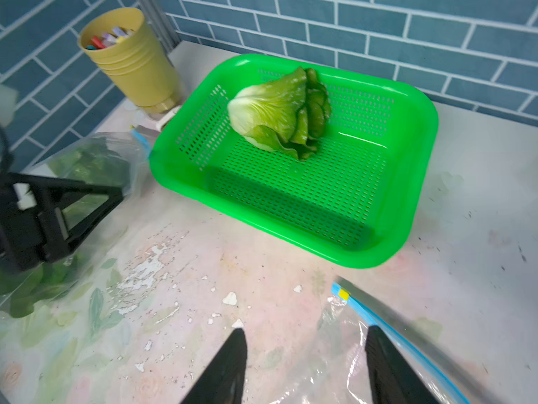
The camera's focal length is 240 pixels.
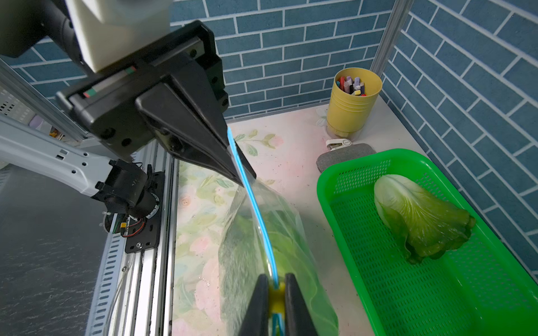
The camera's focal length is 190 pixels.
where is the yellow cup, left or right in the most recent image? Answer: Right.
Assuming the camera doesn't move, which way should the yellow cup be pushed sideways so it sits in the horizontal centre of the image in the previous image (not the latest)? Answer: Right.
